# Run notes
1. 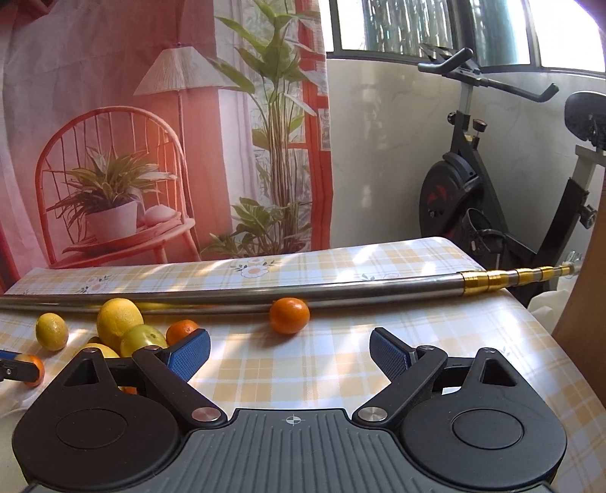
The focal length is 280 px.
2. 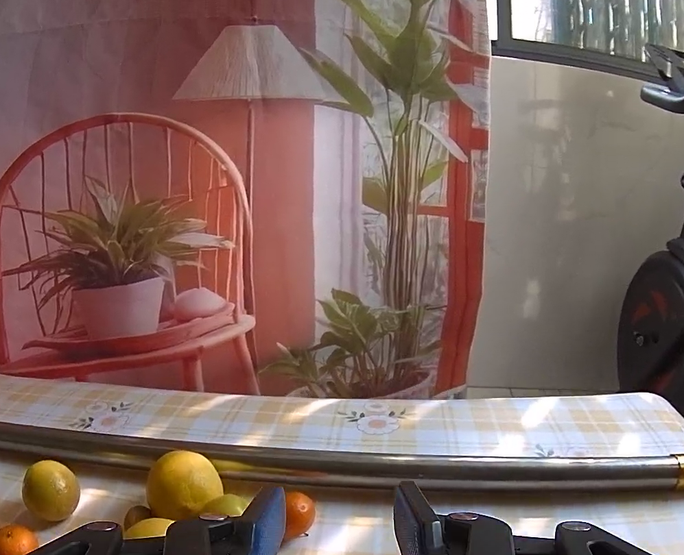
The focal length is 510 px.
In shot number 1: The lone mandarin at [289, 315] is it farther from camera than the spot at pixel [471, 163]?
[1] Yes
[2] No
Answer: 2
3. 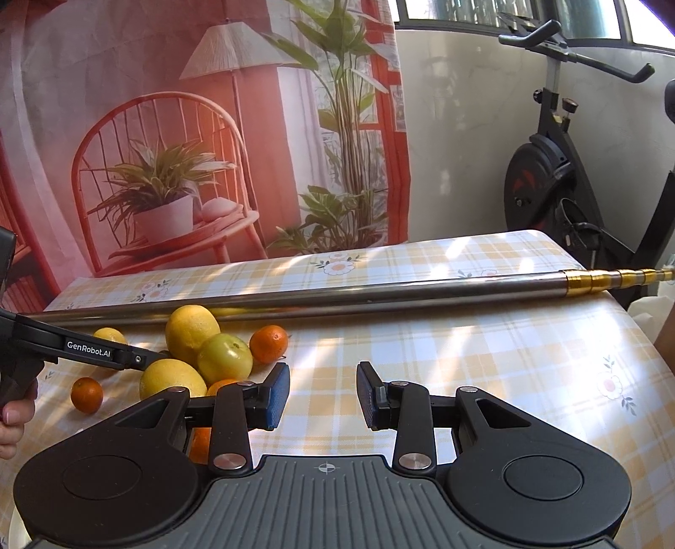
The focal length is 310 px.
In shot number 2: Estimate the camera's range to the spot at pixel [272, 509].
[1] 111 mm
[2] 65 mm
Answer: 1
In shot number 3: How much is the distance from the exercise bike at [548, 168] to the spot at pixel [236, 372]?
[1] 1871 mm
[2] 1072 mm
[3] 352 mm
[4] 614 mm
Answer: 2
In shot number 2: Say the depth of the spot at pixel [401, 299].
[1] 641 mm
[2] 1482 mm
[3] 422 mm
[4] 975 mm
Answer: 4
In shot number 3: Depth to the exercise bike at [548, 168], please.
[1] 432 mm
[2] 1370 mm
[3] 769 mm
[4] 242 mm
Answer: 3
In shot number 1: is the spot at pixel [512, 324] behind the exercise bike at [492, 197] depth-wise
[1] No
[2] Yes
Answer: 1
